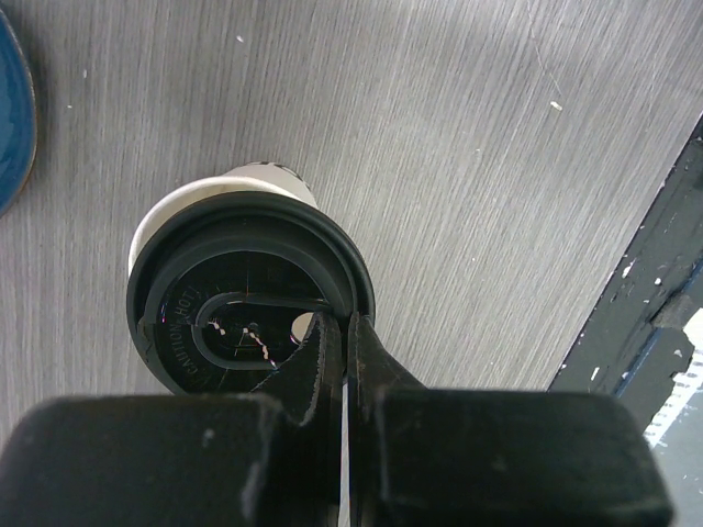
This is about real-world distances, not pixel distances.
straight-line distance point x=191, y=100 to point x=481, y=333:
0.26 m
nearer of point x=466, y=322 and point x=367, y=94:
Point x=367, y=94
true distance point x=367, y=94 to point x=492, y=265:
0.15 m
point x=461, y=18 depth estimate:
0.25 m
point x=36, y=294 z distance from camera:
0.29 m
